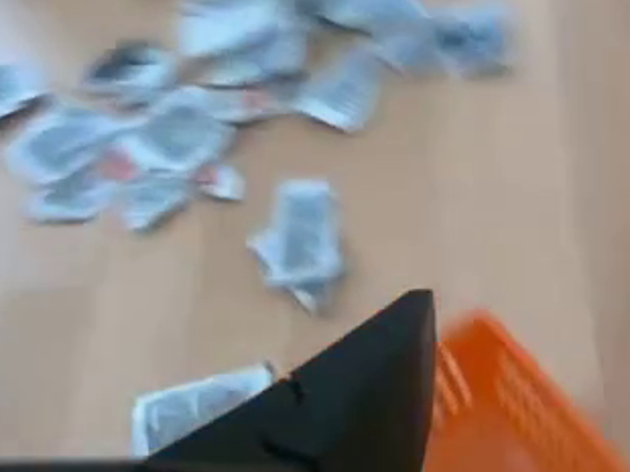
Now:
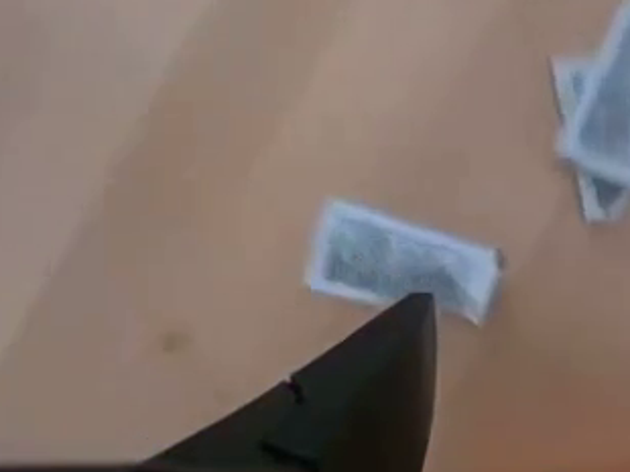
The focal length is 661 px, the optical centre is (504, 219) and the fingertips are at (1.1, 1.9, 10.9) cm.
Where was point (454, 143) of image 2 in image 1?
[204, 317]
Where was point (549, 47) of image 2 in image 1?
[242, 235]
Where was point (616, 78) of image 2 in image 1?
[291, 229]
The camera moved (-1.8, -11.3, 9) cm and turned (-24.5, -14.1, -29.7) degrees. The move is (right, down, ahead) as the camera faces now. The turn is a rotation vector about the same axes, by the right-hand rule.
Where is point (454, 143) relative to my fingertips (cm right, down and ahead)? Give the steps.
In image 1: (204, 317)
Lens distortion: small
Without the rotation = (204, 317) rotated by (24.5, 14.1, 29.7) degrees = (429, -79)
Shift in y = -79 - 143 = -222 px
Pixels from centre = -79 - 219 = -298 px
Depth = (focal length · move down - pixels from centre · move ahead) / shift = (661 · (-11.3) - (-298) · 9) / (-222) = (-7469.3 - (-2682)) / (-222) = -4787.3 / (-222) = 21.6 cm
Right of the camera = (x - centre x) · depth / focal length = (454 - 504) · 21.6 / 661 = -1.6 cm
Down from the camera = (y - centre y) · depth / focal length = (143 - 219) · 21.6 / 661 = -2.5 cm
Offset = (right, down, depth) - fingertips = (-1.6, -2.5, 21.6) - (1.1, 1.9, 10.9) = (-2.7, -4.4, 10.7) cm
Between the fingers? no
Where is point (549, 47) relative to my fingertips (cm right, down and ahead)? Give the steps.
In image 1: (242, 235)
Lens distortion: small
Without the rotation = (242, 235) rotated by (24.5, 14.1, 29.7) degrees = (495, -146)
Shift in y = -146 - 47 = -193 px
Pixels from centre = -146 - 219 = -365 px
Depth = (focal length · move down - pixels from centre · move ahead) / shift = (661 · (-11.3) - (-365) · 9) / (-193) = (-7469.3 - (-3285)) / (-193) = -4184.3 / (-193) = 21.7 cm
Right of the camera = (x - centre x) · depth / focal length = (549 - 504) · 21.7 / 661 = 1.5 cm
Down from the camera = (y - centre y) · depth / focal length = (47 - 219) · 21.7 / 661 = -5.6 cm
Offset = (right, down, depth) - fingertips = (1.5, -5.6, 21.7) - (1.1, 1.9, 10.9) = (0.4, -7.5, 10.8) cm
Between the fingers? no
